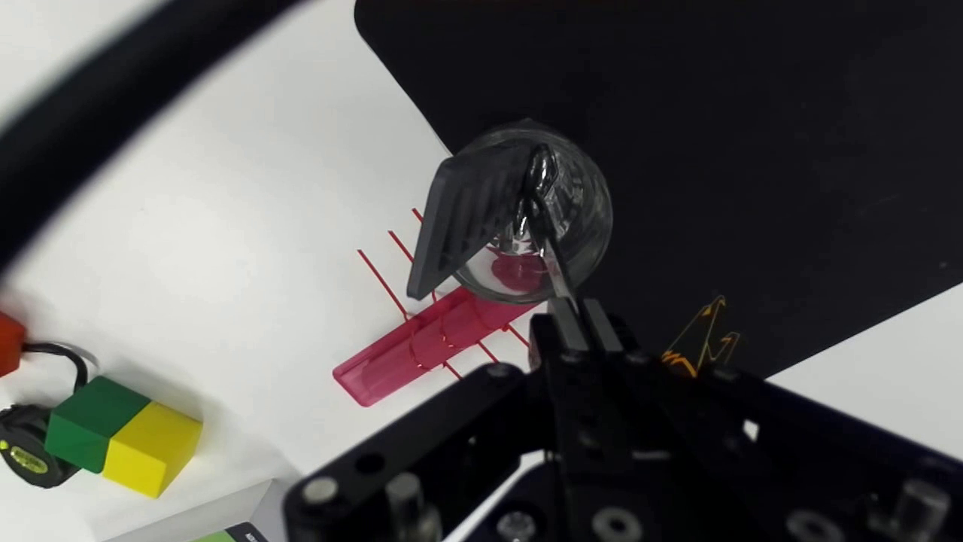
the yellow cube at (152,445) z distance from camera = 42.2 cm
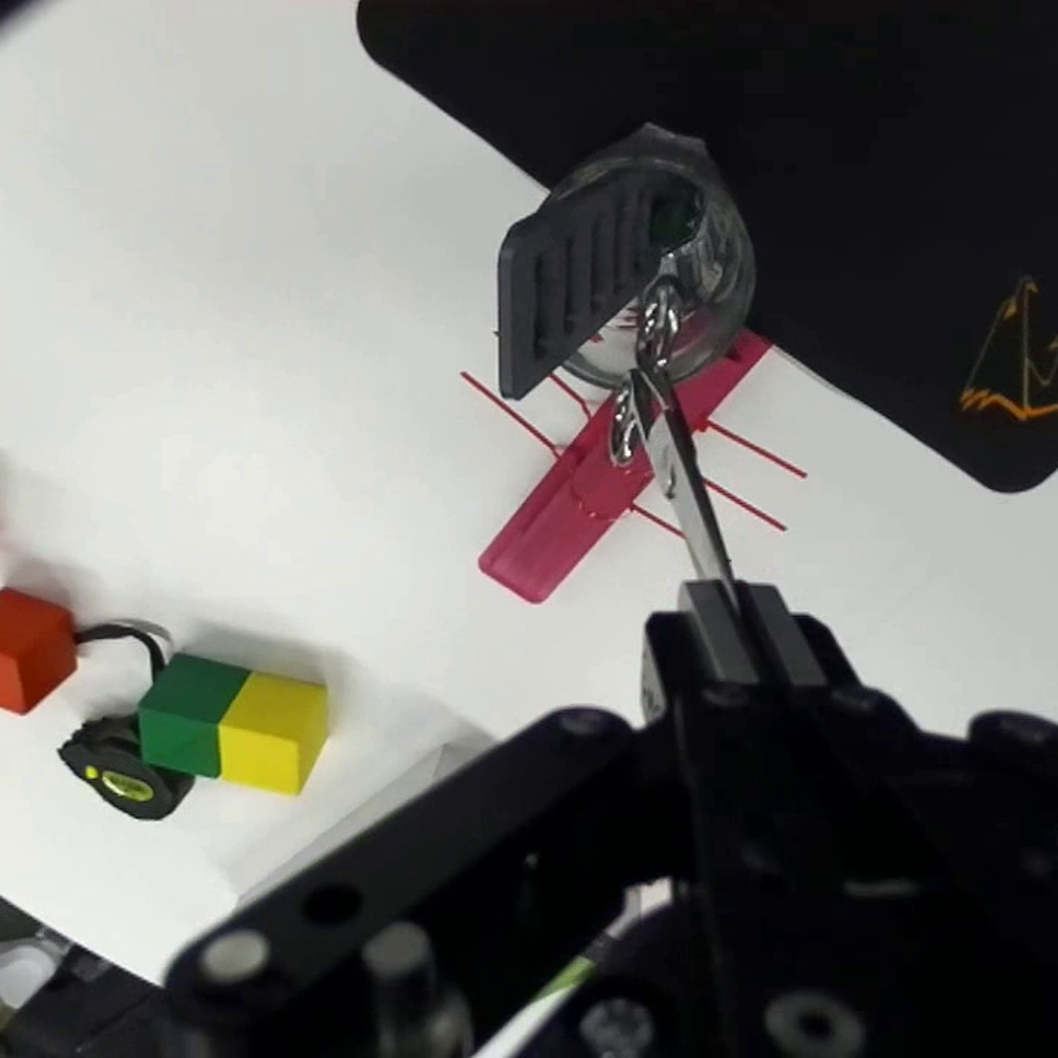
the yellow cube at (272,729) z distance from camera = 58.8 cm
